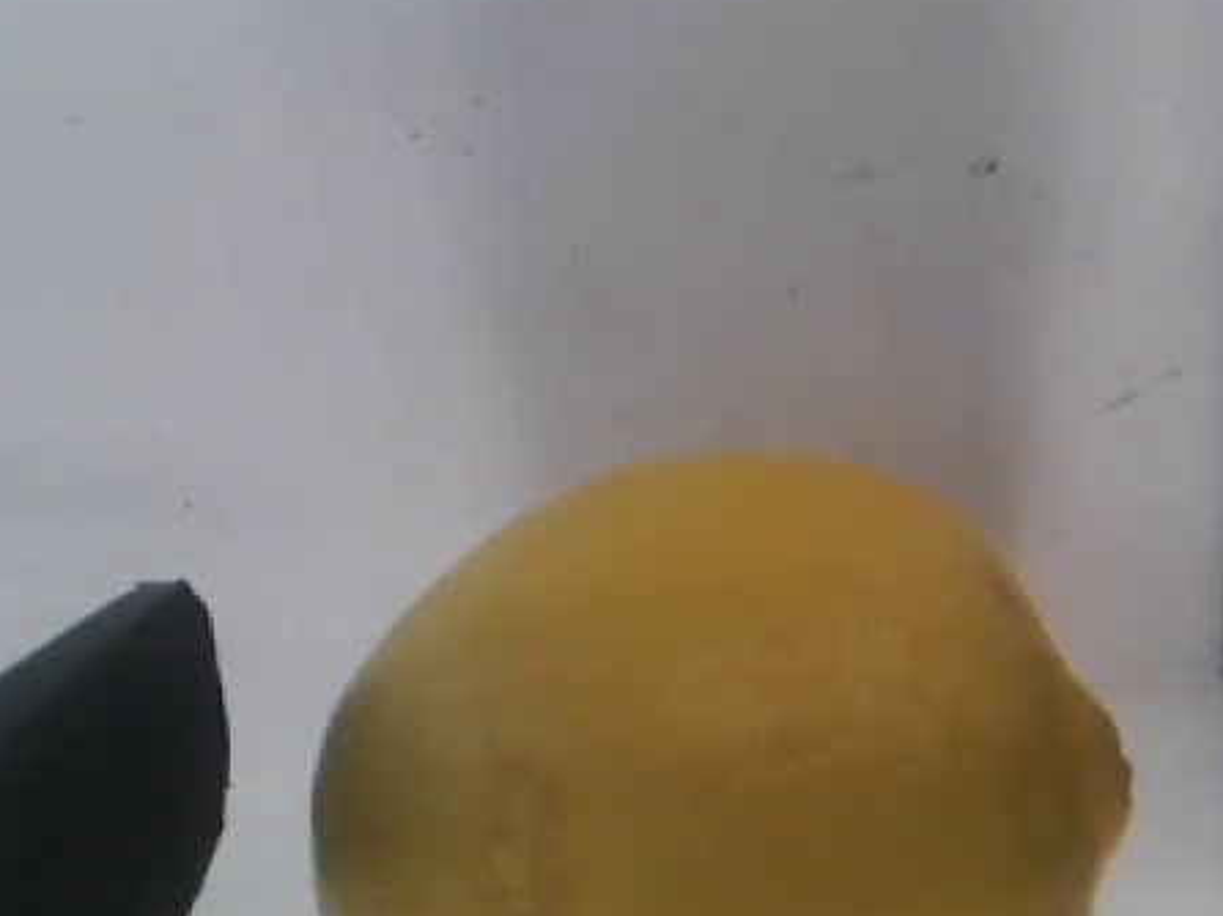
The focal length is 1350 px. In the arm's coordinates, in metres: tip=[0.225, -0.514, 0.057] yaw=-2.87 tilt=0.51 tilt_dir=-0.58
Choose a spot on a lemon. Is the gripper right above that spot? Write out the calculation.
Lemon: pixel (722, 761)
Going straight down, the gripper lands at: (735, 675)
Error right in the image ≈ 0.009 m
Error up in the image ≈ 0.002 m
Image right, in the arm's axes = (cos(yaw), sin(yaw)) = (cos(-2.87), sin(-2.87)) = (-0.963, -0.268)
Image up, in the arm's axes = (-sin(yaw), cos(yaw)) = (0.268, -0.963)
Move = error right × image right + error up × image up = 0.009 × (-0.963, -0.268) + 0.002 × (0.268, -0.963) = (-0.008, -0.004) m
Goal = tip + move = (0.225, -0.514) + (-0.008, -0.004) = (0.217, -0.518) m
Length of the move = √((-0.008)² + (-0.004)²) = 0.009 m
Lined up (within 0.02 m)? 0.009 < 0.02, so yes
